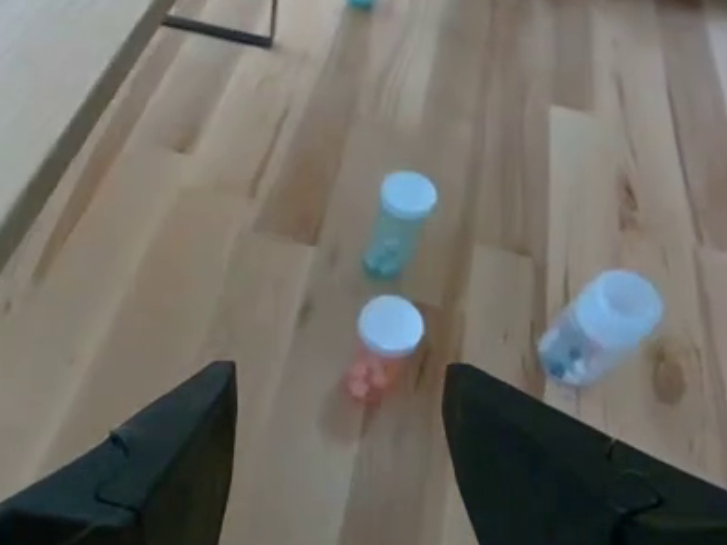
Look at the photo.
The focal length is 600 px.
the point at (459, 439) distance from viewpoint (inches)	4
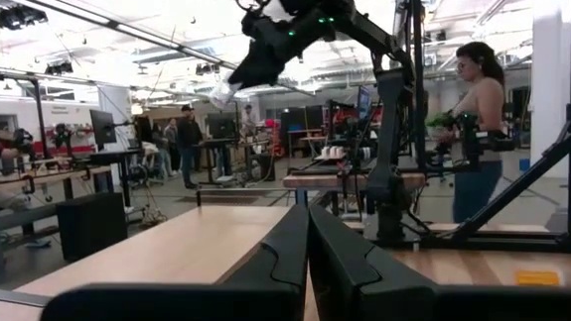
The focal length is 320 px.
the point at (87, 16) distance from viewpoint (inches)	150
